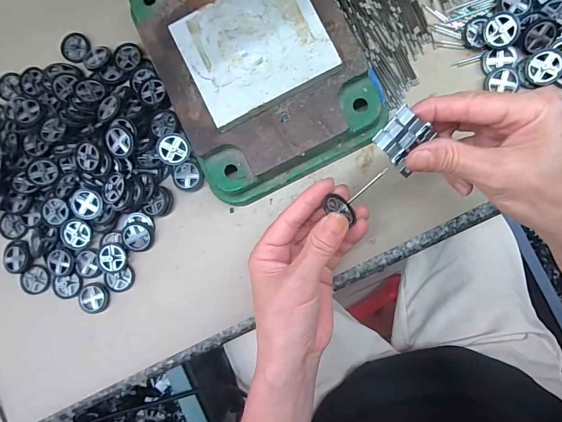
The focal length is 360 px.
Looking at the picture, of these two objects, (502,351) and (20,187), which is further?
(502,351)

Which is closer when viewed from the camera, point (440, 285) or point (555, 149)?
point (555, 149)

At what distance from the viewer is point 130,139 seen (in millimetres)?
320

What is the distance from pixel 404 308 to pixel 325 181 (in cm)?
35.2

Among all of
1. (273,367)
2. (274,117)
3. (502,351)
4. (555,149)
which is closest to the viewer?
(555,149)

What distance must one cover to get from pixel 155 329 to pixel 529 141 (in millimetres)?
322

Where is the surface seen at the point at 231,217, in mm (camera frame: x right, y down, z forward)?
(-44, 7, 327)

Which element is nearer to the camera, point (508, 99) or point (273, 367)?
point (508, 99)

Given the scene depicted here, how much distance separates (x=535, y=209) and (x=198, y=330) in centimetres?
27.4

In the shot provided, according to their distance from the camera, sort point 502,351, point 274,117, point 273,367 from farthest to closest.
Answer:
point 502,351, point 274,117, point 273,367

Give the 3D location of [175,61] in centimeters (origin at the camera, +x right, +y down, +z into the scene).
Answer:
(-8.6, -12.2, 30.6)

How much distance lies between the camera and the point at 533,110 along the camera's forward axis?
0.189m

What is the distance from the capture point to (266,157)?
28.5 cm

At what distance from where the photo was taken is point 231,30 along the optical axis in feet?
0.945

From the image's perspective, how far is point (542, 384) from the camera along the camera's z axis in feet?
1.233

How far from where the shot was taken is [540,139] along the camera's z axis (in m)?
0.190

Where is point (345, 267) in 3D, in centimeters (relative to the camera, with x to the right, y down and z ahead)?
(5.7, 5.0, 30.5)

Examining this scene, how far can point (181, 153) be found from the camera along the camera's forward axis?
0.327m

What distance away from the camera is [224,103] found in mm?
282

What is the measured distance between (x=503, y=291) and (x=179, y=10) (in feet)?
1.540

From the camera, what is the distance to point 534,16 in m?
0.289

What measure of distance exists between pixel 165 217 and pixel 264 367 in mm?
166

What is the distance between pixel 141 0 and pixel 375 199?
269 mm
